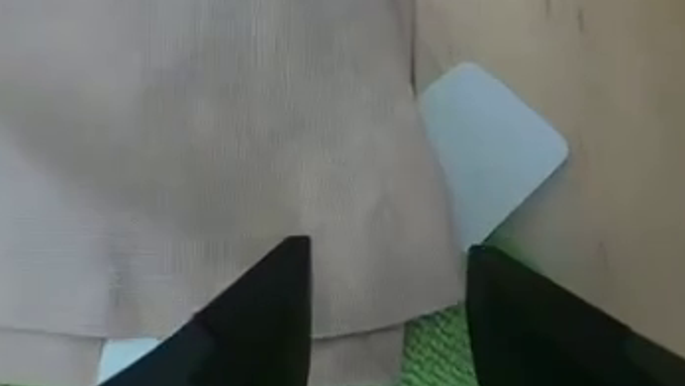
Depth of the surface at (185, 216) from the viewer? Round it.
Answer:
around 16 cm
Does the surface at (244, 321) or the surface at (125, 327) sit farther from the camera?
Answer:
the surface at (125, 327)
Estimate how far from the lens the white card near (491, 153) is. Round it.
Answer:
around 16 cm
